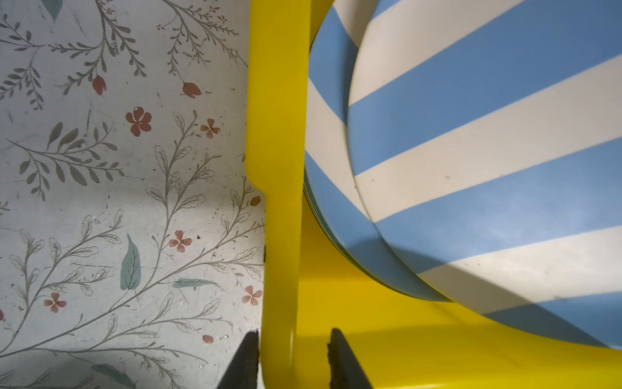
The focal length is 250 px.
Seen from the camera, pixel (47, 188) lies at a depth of 0.15 m.
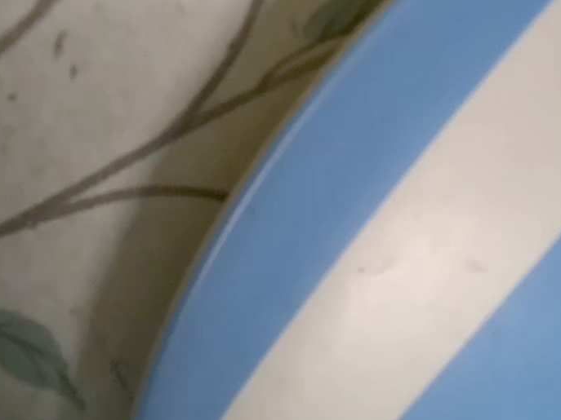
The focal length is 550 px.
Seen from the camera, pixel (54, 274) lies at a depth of 0.07 m.
